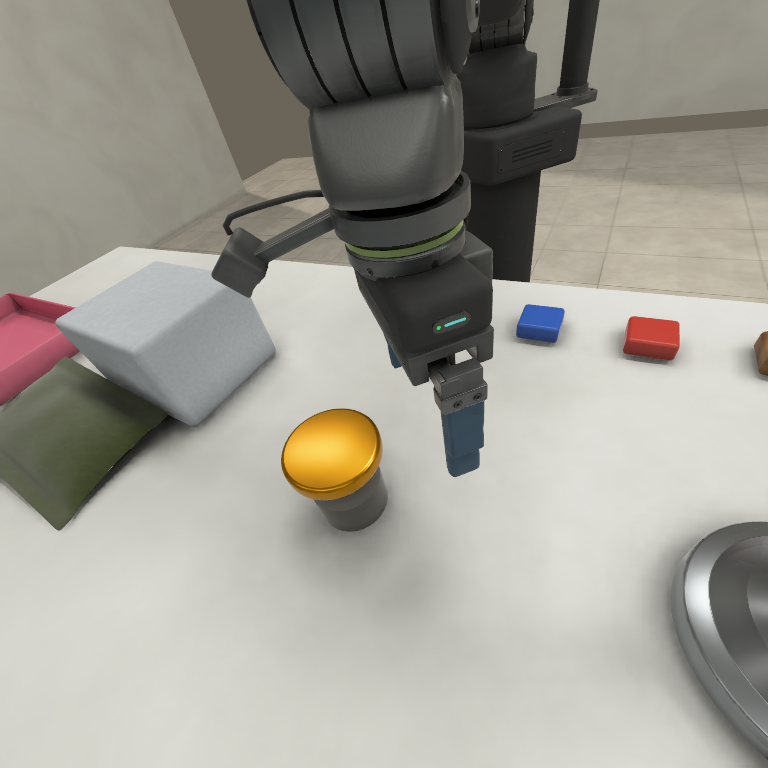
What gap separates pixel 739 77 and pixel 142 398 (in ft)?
14.715

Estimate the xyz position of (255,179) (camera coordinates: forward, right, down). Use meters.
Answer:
(4.159, -1.418, -2.256)

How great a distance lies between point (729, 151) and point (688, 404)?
128.81 inches

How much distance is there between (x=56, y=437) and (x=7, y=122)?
3125mm

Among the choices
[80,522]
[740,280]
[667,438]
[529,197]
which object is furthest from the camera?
[740,280]

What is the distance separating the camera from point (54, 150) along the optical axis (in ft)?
8.238

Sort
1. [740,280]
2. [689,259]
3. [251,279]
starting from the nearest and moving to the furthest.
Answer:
[251,279]
[740,280]
[689,259]

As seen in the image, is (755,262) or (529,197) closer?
(529,197)

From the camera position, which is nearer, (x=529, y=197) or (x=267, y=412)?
(x=267, y=412)

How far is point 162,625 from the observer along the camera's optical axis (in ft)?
1.036

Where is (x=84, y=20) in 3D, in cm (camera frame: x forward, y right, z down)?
(250.6, -199.1, -241.6)

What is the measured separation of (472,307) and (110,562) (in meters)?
0.417

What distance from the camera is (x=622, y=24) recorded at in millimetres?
2939

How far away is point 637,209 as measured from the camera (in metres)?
2.151

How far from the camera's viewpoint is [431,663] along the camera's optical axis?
0.871 ft

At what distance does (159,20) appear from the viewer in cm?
288.2

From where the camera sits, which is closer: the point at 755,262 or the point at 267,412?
the point at 267,412

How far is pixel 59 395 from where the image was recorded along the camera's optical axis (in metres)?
0.498

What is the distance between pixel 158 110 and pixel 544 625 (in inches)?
160.81

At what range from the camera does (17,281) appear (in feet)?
8.159

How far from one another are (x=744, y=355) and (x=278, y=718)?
21.58 inches

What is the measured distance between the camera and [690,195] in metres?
2.156

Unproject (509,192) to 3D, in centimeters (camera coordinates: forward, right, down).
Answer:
(80.8, 26.9, -41.1)
